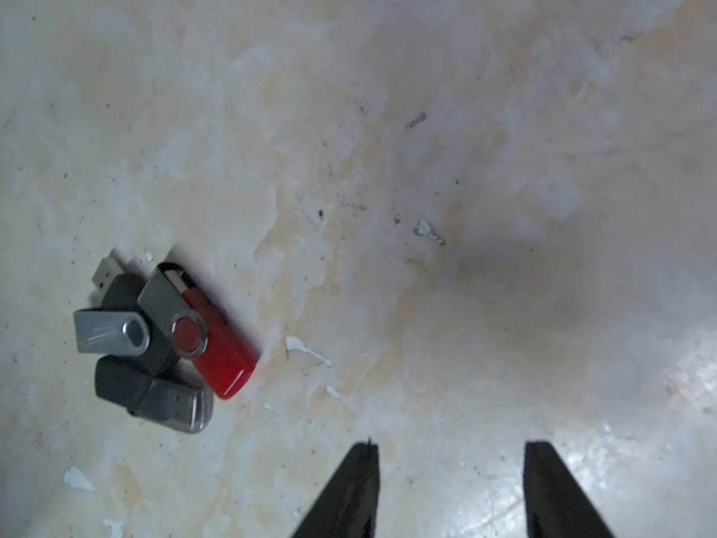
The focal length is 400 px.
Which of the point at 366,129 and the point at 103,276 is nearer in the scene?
the point at 366,129

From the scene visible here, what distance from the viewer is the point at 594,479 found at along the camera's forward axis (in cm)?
11.6

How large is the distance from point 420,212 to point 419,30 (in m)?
0.054

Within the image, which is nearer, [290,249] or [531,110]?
[531,110]

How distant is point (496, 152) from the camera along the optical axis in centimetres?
11.6

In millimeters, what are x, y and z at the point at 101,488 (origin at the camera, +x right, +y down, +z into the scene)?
(-117, 95, 219)

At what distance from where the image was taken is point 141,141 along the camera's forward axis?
17.9cm

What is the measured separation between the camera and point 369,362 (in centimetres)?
14.6

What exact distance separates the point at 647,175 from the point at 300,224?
115mm

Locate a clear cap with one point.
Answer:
(148,392)

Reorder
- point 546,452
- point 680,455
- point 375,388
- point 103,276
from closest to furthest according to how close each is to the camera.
1. point 546,452
2. point 680,455
3. point 375,388
4. point 103,276

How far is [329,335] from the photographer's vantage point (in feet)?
0.498

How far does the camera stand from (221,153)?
162 mm

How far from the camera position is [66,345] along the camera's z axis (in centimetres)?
21.6

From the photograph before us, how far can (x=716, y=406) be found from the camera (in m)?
0.098

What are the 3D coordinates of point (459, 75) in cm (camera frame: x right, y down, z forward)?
(3.2, -5.7, 11.8)

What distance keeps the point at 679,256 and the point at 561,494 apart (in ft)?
0.236

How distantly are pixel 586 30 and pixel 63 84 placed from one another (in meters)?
0.213
